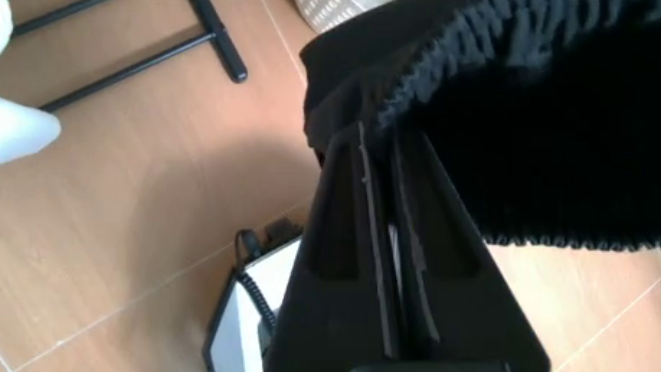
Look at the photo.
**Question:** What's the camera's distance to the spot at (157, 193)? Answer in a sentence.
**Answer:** Seen from the camera, the spot at (157, 193) lies at a depth of 109.5 cm.

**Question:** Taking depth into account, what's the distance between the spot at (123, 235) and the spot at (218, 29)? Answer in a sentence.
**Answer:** The distance separating the spot at (123, 235) and the spot at (218, 29) is roughly 51.7 cm.

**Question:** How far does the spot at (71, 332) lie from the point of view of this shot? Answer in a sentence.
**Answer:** Along the camera's viewing axis, the spot at (71, 332) is 104.3 cm out.

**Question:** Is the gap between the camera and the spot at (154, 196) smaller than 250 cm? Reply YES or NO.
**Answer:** YES.

